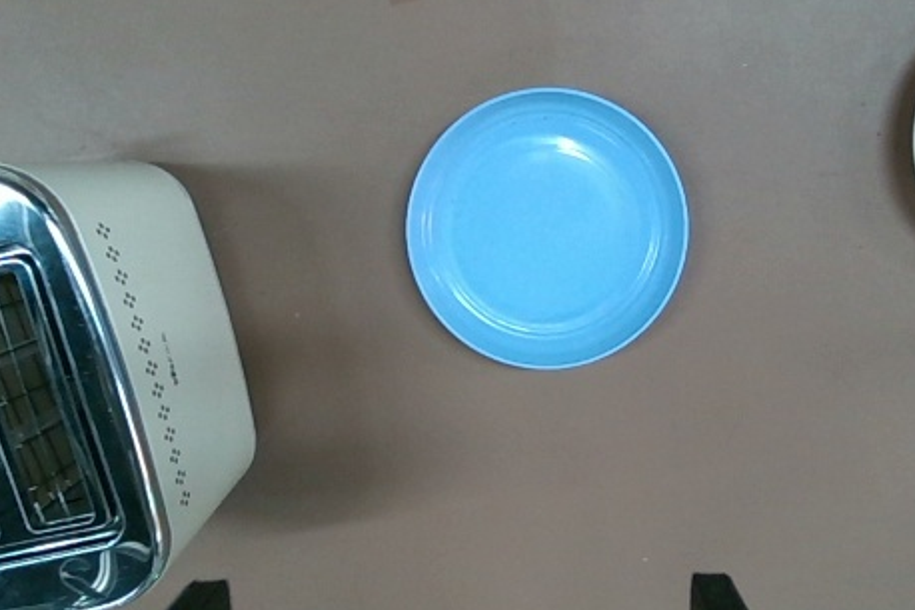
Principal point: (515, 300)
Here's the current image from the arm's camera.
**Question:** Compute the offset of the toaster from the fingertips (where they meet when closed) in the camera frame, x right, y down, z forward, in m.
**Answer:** [-0.215, -0.069, 0.222]

